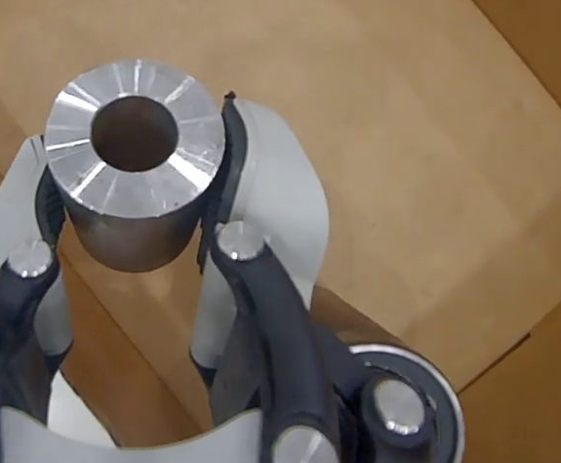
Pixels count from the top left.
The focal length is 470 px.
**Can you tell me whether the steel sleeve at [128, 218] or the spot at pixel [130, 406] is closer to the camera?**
The steel sleeve at [128, 218].

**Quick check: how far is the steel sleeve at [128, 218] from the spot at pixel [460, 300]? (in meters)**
~0.166 meters.

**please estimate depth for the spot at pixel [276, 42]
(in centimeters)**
~18.8 centimeters.

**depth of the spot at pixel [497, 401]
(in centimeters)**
~21.4 centimeters.

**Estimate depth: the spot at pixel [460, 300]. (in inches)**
~8.7 inches.

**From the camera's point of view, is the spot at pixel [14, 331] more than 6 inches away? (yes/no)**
No.

